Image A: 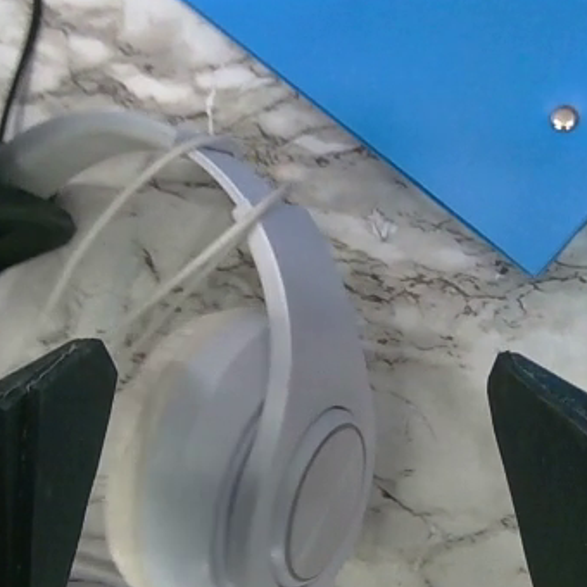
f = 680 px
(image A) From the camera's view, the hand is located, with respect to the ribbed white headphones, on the right.
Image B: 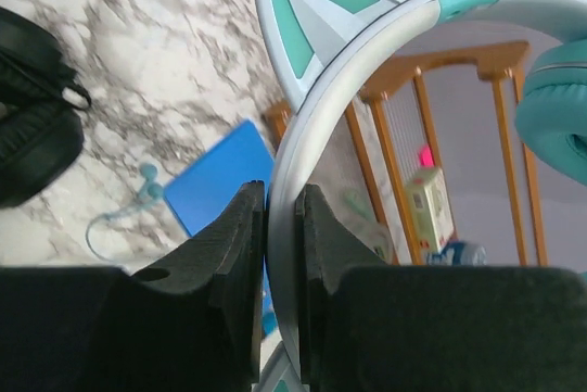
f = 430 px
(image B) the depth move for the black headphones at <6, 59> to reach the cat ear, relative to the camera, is closer
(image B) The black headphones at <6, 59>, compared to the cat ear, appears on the left side in the image.
